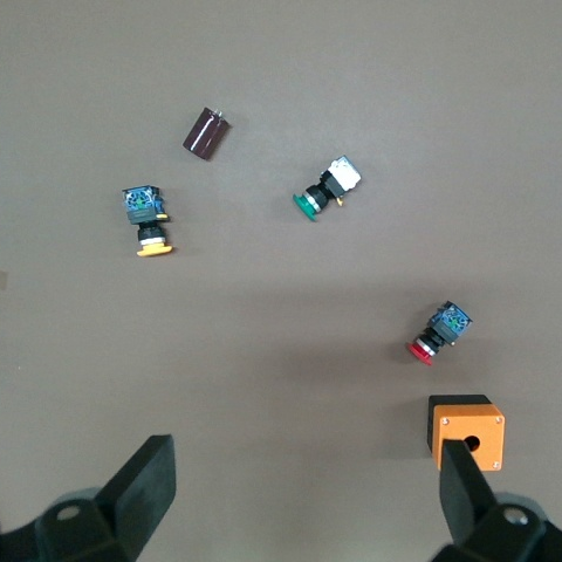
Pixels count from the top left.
[request] Align with the dark maroon cylinder located at (210,129): left or right?
[reply] left
[request] How much reach is still needed along the approach axis to get level with the dark maroon cylinder located at (210,129)? I need it in millimeters. Digits only.
[reply] 369
[request] Teleop check: in the wrist view, should I jog up or down to line up with the dark maroon cylinder located at (210,129), and how far? I need it in millimeters. Digits only. Count up as positive.
[reply] +191
